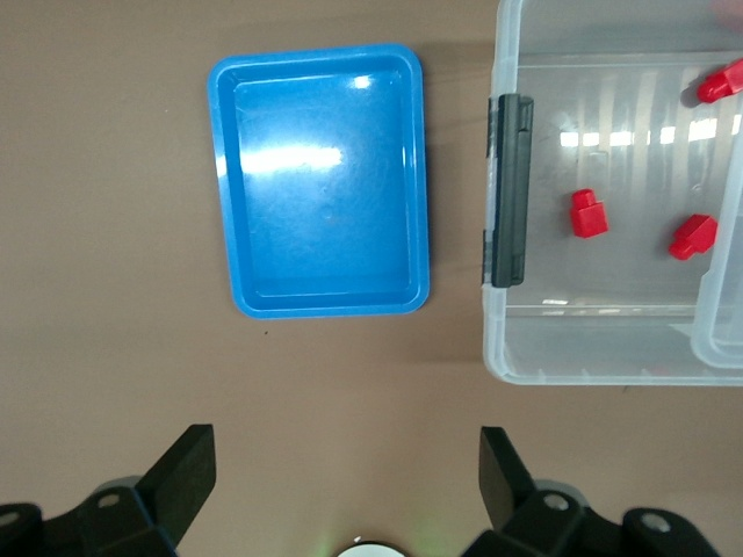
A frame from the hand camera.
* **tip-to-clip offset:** right: 5.3 in, up: 4.9 in, forward: 10.5 in
